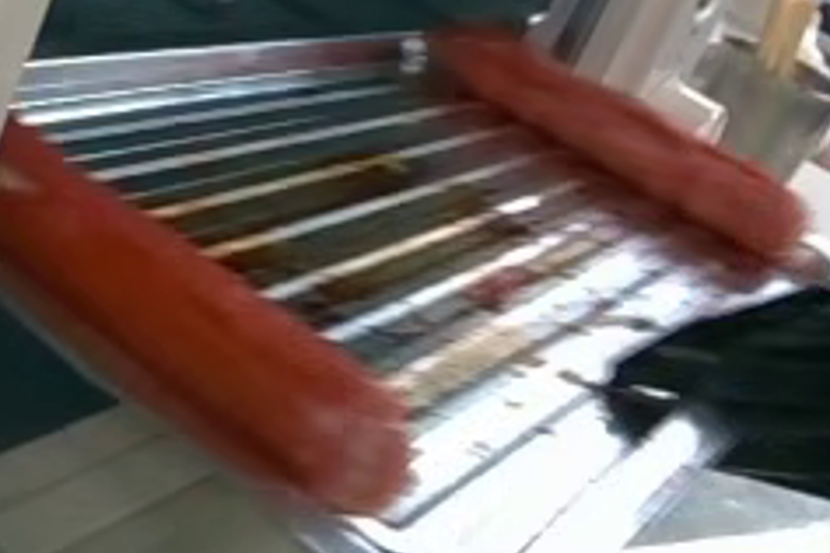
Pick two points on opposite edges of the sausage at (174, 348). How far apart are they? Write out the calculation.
Actual size ≈ 2.2 cm
Opposite edges: (139, 398), (230, 270)
Size in the image = √((230 - 139)² + (398 - 270)²) = 157 px
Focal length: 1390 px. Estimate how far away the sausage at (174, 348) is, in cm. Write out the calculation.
Depth = focal length · actual size / size in the image = 1390 · 2.2 / 157 = 19.5 cm
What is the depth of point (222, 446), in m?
0.189
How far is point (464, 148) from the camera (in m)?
0.362
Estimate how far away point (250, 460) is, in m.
0.186
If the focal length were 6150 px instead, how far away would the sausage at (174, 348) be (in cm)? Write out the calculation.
Depth = focal length · actual size / size in the image = 6150 · 2.2 / 157 = 86.2 cm
